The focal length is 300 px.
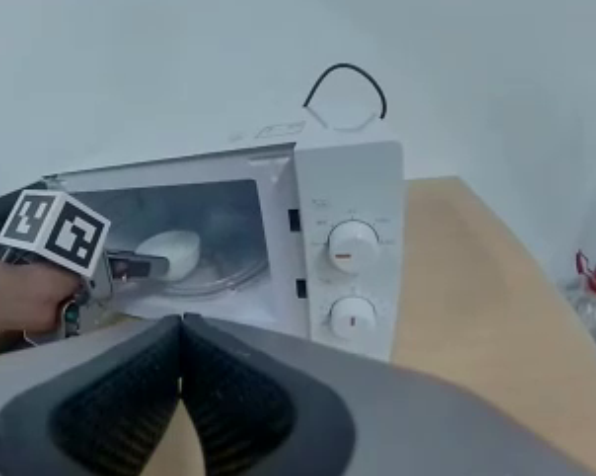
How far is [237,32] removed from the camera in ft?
2.059

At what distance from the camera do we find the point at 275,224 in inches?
11.01

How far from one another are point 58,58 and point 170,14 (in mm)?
489

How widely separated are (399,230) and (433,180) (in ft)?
1.951

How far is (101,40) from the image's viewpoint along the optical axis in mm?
636

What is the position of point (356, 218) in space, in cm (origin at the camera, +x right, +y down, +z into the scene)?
(4.3, -1.4, 23.3)

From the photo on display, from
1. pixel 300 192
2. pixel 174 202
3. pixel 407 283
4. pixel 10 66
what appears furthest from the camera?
pixel 10 66

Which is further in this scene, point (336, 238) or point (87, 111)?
point (87, 111)

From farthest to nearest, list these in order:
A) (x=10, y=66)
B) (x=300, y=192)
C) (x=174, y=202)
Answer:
(x=10, y=66)
(x=174, y=202)
(x=300, y=192)

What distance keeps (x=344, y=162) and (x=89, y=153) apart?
1.005 m

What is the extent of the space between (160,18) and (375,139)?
77.0 centimetres

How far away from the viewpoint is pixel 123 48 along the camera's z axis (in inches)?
25.62

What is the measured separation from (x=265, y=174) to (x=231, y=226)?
0.318m

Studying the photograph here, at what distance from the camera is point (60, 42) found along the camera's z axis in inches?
24.93

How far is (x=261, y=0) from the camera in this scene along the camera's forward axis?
587 mm

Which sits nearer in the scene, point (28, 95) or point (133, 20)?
point (133, 20)

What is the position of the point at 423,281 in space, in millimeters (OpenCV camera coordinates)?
(174, 62, 438)

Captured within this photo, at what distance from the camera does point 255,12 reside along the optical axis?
1.976 ft

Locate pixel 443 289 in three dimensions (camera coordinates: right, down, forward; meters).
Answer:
(0.194, 0.071, 0.420)

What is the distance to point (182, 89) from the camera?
2.336 ft

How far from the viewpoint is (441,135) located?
2.369ft

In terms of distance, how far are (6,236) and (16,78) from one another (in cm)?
114.0

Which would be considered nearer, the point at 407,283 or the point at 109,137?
the point at 407,283
